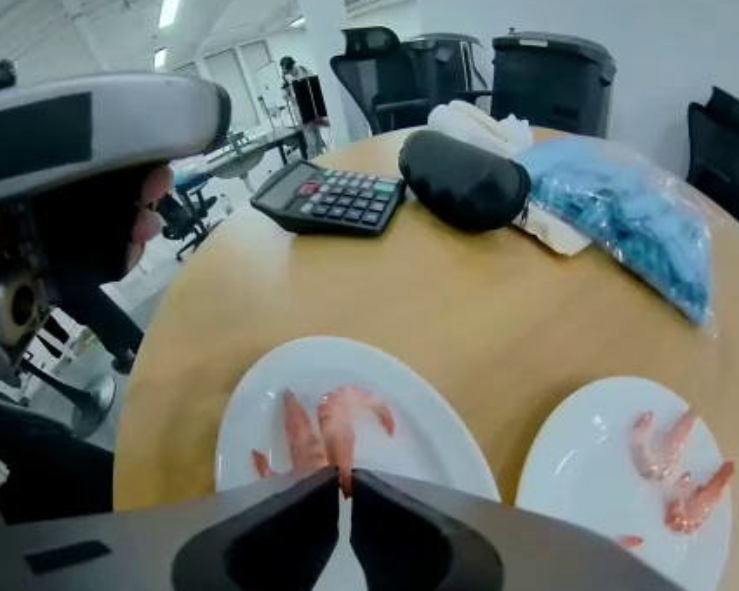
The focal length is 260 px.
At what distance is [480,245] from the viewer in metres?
0.223

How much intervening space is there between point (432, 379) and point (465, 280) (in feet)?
0.287

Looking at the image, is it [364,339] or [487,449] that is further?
[364,339]

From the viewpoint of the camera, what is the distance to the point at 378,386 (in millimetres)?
130

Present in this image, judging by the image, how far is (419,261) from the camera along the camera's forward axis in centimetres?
21.6

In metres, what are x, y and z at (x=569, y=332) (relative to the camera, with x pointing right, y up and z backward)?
(0.135, -0.020, -0.153)

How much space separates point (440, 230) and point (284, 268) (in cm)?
14.9

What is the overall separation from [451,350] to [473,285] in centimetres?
6.1

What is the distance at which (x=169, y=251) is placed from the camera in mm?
1959

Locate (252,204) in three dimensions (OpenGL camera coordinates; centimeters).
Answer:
(-11.8, 9.7, -25.5)

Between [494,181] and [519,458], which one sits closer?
[519,458]

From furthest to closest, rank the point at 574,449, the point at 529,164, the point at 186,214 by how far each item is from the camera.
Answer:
the point at 186,214 → the point at 529,164 → the point at 574,449

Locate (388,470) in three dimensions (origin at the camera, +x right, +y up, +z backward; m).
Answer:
(0.010, -0.082, -0.107)

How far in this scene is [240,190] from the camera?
2164 millimetres

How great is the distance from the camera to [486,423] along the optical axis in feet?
0.400

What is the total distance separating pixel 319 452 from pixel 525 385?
123 mm

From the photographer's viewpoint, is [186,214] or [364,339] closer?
[364,339]

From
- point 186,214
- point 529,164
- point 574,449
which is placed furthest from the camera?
point 186,214

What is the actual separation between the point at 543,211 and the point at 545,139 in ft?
1.135

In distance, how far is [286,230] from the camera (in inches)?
10.63

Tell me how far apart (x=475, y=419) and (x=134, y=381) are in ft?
0.849

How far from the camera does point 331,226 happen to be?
0.248 meters

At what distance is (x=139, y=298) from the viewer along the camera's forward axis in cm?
157.8
